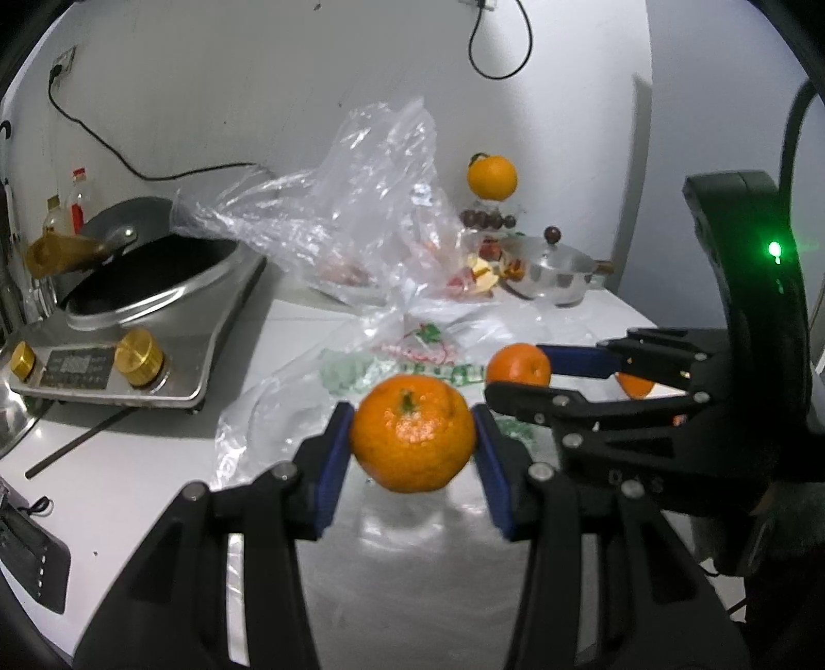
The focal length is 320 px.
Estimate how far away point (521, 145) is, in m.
0.601
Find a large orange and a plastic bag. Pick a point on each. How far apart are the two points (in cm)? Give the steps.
Large orange: at (413, 431), depth ≈ 9.1 cm
Plastic bag: at (367, 229), depth ≈ 33.5 cm
Difference across the image ≈ 15.2 cm
Depth difference = 33.5 − 9.1 = 24.4 cm
Total distance = √(difference across the image² + depth difference²) = √(15.2² + 24.4²) = 28.7 cm
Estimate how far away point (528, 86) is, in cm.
52.0
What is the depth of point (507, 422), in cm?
25.2
